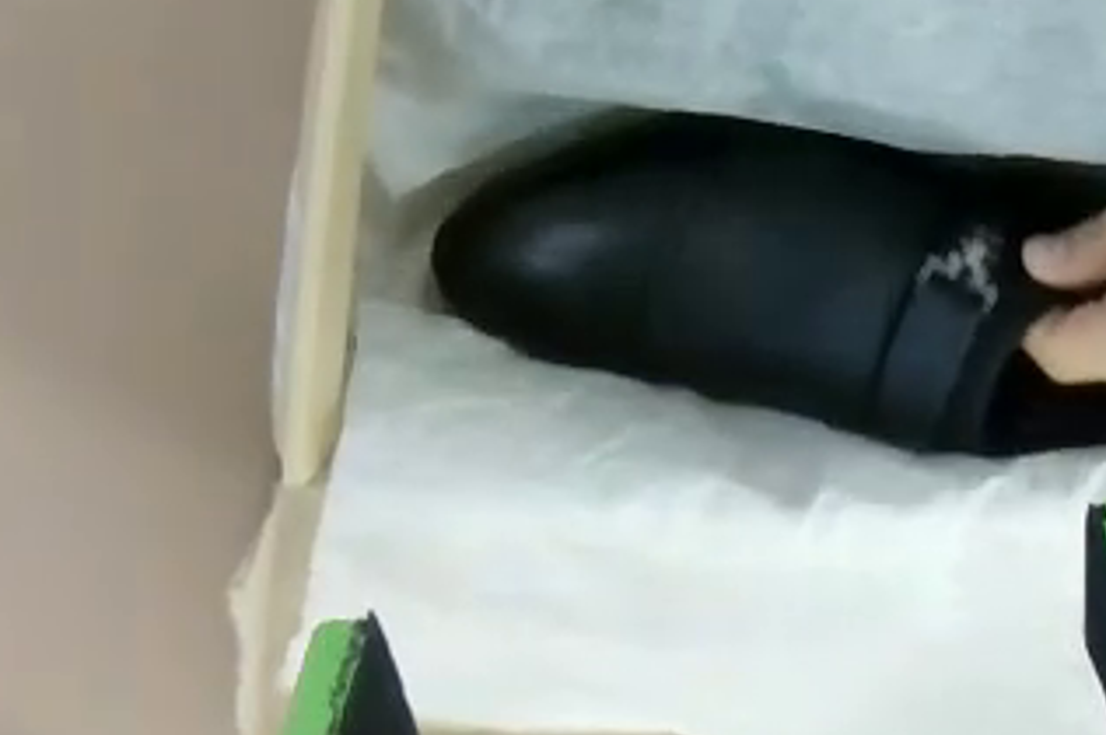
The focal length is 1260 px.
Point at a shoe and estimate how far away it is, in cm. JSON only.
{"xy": [747, 264], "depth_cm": 34.7}
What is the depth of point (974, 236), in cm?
35.7
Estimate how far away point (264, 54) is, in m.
0.389
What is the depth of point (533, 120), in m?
0.366
